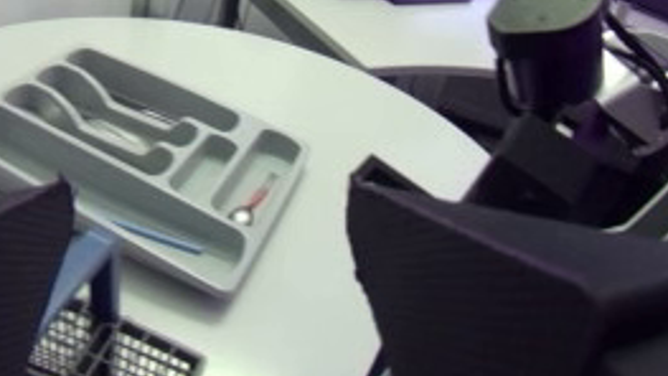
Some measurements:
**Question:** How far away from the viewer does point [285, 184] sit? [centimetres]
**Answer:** About 66.9 cm.

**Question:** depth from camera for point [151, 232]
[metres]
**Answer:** About 0.583 m.

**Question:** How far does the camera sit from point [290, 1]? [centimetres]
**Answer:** About 123.6 cm.

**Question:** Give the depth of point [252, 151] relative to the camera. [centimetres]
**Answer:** About 71.6 cm.

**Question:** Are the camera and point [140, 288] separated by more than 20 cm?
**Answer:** Yes.

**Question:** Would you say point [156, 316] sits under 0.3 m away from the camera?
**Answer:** No.

